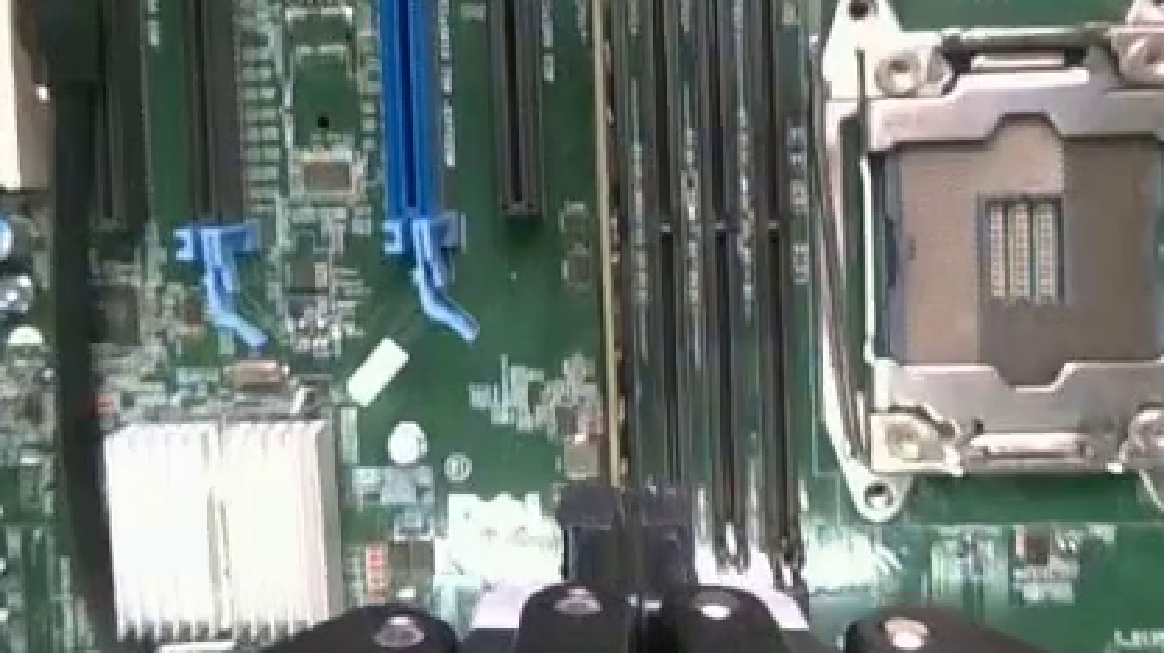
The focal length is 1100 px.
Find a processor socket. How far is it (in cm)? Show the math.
Position in the image: (1025, 179)
Edge pixels: (1017, 27), (1031, 471)
Apparent span = sqrt((1031 - 1017)^2 + (471 - 27)^2) = 444 px
Physical span ≈ 8.4 cm
Distance from the camera = focal length * physical span / apparent span = 1100 * 8.4 / 444 = 20.8 cm
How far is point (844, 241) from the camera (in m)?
0.21
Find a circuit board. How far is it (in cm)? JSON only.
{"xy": [487, 369], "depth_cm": 22.1}
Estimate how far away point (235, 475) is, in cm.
21.5
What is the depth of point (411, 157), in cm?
21.4
